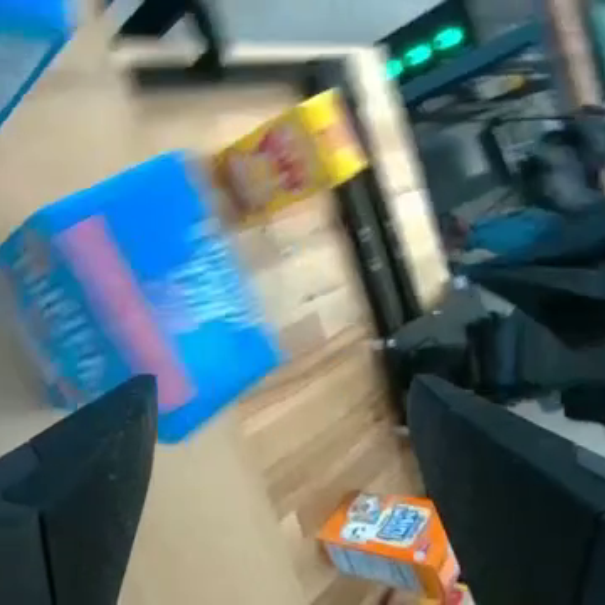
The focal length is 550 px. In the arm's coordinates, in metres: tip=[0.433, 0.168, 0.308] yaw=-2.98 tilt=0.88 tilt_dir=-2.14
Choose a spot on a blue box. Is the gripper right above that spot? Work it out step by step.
Blue box: pixel (125, 279)
Where the gripper would land: (23, 429)
Offset right in the image ≈ -0.005 m, ignoring height (the point only appears right of the landing spot because of the viewpoint)
Offset up in the image ≈ 0.042 m
Image right, in the arm's axes = (cos(yaw), sin(yaw)) = (cos(-2.98), sin(-2.98)) = (-0.987, -0.161)
Image up, in the arm's axes = (-sin(yaw), cos(yaw)) = (0.161, -0.987)
Move = offset right · image right + offset up · image up = -0.005 · (-0.987, -0.161) + 0.042 · (0.161, -0.987) = (0.012, -0.041) m
Target = tip + move = (0.433, 0.168) + (0.012, -0.041) = (0.445, 0.127) m
Distance to move = √(0.012² + (-0.041)²) = 0.043 m
Lined up (within 0.02 m)? 0.043 ≥ 0.02, so no
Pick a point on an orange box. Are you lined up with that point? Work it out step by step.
Orange box: pixel (382, 536)
Where the gripper would land: (23, 429)
Offset right in the image ≈ 0.355 m
Offset up in the image ≈ -0.083 m
Image right, in the arm's axes = (cos(yaw), sin(yaw)) = (cos(-2.98), sin(-2.98)) = (-0.987, -0.161)
Image up, in the arm's axes = (-sin(yaw), cos(yaw)) = (0.161, -0.987)
Move = offset right · image right + offset up · image up = 0.355 · (-0.987, -0.161) + (-0.083) · (0.161, -0.987) = (-0.364, 0.025) m
Target = tip + move = (0.433, 0.168) + (-0.364, 0.025) = (0.069, 0.193) m
Distance to move = √((-0.364)² + 0.025²) = 0.365 m
Lined up (within 0.02 m)? 0.365 ≥ 0.02, so no
